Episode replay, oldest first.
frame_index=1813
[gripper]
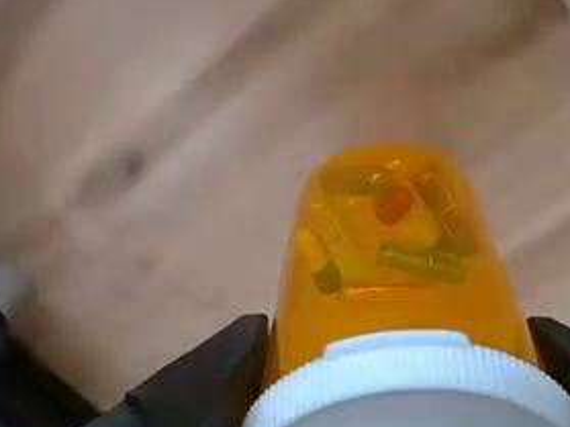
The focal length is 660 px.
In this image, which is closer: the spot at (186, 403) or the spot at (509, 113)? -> spot at (186, 403)
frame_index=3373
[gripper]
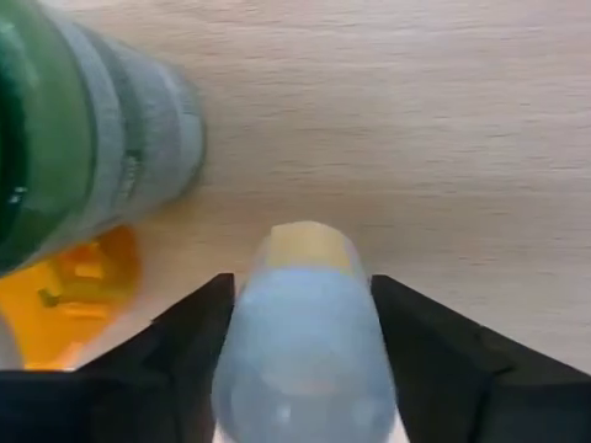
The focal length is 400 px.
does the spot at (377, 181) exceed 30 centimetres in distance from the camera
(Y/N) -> N
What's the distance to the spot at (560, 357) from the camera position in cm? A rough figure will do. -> 13
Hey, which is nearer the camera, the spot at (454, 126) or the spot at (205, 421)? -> spot at (205, 421)
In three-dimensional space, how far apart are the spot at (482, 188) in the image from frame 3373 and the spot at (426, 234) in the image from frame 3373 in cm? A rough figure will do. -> 2
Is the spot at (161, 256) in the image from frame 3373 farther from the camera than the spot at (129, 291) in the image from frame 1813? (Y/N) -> N
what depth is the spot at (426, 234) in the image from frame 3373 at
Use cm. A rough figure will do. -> 13
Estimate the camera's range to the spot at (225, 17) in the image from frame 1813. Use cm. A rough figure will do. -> 16
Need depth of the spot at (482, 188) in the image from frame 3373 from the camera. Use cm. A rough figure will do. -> 12
